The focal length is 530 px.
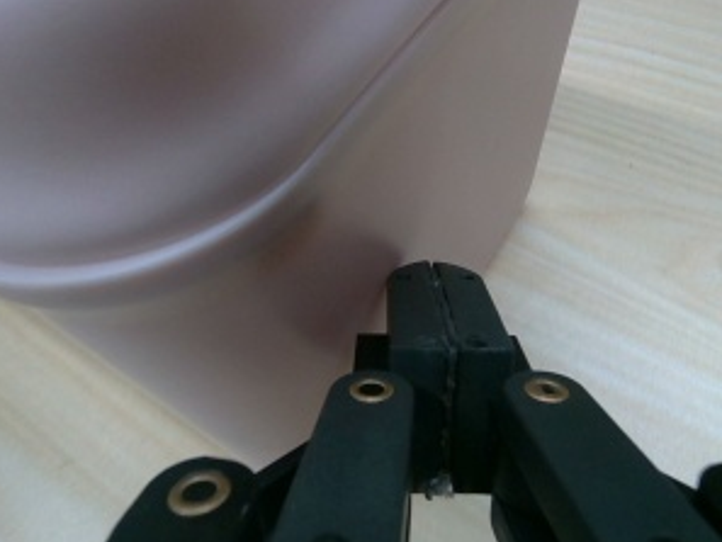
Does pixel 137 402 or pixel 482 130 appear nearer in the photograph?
pixel 482 130

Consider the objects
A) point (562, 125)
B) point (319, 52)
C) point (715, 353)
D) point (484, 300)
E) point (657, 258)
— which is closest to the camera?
point (319, 52)

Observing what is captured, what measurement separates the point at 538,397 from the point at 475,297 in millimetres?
27

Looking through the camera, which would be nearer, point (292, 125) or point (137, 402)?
point (292, 125)

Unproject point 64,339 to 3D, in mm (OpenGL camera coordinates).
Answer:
(-108, -25, -196)

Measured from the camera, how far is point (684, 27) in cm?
26.4

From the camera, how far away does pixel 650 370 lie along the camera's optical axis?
0.167m

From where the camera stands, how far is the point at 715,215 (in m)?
0.198

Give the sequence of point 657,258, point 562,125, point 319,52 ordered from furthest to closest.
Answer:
point 562,125, point 657,258, point 319,52

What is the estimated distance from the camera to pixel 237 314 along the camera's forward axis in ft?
0.270

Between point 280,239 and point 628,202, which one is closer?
point 280,239

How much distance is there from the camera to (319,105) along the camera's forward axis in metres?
0.068

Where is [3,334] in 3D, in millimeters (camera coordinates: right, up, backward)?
(-132, -23, -199)

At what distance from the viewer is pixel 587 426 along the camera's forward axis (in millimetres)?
62

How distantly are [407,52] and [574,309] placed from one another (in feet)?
0.445

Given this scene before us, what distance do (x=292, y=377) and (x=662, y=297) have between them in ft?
0.467

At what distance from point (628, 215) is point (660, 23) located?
0.449ft

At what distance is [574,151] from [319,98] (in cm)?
18.6

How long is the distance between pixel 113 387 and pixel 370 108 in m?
0.152

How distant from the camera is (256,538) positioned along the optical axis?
0.059 meters

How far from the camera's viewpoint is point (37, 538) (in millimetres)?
158

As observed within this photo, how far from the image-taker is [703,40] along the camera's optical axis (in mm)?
258

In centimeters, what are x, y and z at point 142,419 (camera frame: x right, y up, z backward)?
(-7.2, -4.9, -17.6)
